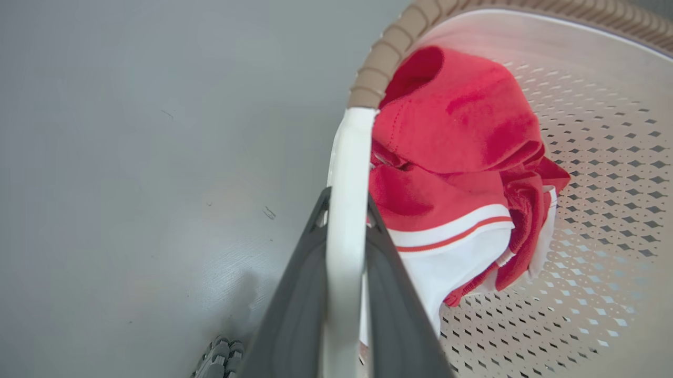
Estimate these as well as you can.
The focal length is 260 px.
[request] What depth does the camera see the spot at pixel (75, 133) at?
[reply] Approx. 35 cm
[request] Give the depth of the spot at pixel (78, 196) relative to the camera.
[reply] Approx. 35 cm
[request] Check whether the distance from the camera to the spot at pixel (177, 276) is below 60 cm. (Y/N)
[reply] Y
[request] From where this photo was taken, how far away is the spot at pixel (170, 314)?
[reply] Approx. 37 cm
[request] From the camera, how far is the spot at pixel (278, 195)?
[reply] Approx. 38 cm
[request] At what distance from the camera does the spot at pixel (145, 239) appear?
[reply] Approx. 37 cm
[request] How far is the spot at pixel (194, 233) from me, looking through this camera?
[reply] Approx. 37 cm
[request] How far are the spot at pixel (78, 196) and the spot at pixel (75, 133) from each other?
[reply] Approx. 9 cm
